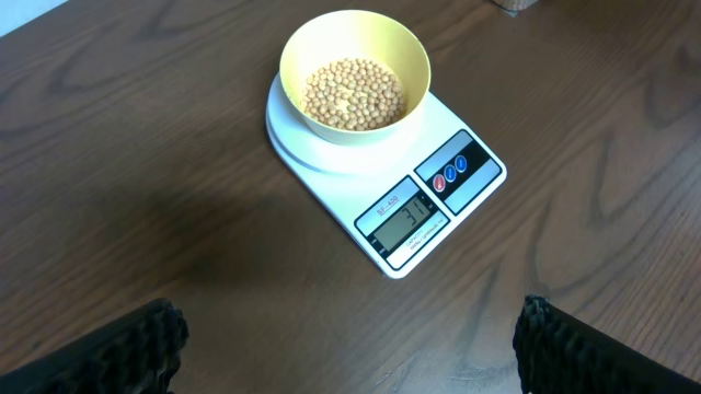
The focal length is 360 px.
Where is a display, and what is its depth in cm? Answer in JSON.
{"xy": [410, 217], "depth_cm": 30.5}
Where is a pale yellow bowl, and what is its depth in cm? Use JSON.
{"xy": [352, 33], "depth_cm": 31.2}
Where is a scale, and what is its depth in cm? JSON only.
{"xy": [400, 187], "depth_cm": 31.1}
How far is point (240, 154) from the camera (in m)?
0.340
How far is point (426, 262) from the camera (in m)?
0.309
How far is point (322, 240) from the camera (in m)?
0.313
